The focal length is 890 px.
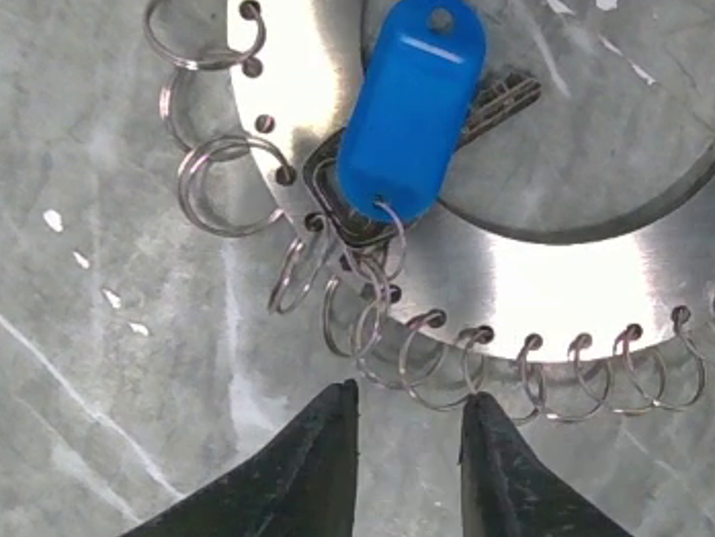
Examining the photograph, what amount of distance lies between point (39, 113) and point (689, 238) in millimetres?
143

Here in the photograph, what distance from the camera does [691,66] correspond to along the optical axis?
18.9 cm

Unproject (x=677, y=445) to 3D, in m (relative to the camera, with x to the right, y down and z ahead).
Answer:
(0.078, 0.043, 0.208)

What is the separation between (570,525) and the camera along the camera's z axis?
3.41 inches

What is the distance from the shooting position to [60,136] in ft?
0.635

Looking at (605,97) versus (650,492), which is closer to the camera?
(605,97)

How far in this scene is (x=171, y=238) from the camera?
7.79 inches

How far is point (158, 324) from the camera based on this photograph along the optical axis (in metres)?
0.202

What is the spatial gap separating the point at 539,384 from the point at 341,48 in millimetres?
88

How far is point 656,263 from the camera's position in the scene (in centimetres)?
19.6

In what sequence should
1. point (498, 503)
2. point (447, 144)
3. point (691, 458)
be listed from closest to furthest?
point (498, 503) < point (447, 144) < point (691, 458)

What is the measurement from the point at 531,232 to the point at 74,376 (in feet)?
0.353

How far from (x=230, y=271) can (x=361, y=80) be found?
1.99 inches

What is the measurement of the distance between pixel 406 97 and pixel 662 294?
0.074m

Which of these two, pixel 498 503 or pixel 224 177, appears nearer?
pixel 498 503

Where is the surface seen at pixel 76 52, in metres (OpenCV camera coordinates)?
(-0.057, -0.044, 0.190)

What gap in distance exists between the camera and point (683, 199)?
0.637 feet

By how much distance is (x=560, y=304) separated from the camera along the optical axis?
19.8 centimetres

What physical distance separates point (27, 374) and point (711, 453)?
0.162 meters

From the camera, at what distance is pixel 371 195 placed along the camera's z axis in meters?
0.183

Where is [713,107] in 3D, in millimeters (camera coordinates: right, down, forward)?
(79, -36, 191)

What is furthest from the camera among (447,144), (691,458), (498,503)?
(691,458)
